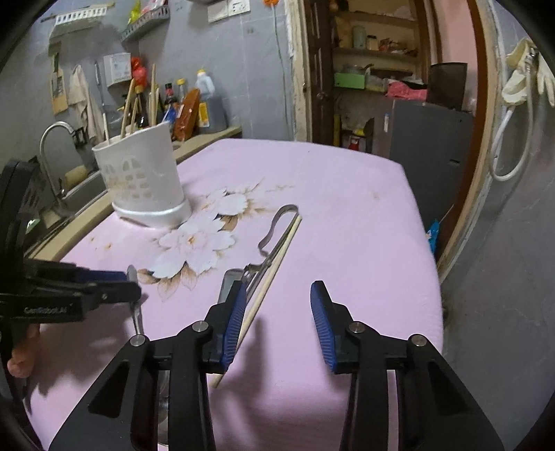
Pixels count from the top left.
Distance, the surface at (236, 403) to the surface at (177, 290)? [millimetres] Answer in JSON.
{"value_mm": 114}
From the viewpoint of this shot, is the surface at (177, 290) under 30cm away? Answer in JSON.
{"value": true}
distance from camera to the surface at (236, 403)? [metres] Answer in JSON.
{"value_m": 0.10}
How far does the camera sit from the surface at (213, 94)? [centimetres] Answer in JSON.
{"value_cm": 61}
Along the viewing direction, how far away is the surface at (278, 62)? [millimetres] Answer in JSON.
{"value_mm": 540}
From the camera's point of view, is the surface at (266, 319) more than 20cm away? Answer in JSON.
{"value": false}
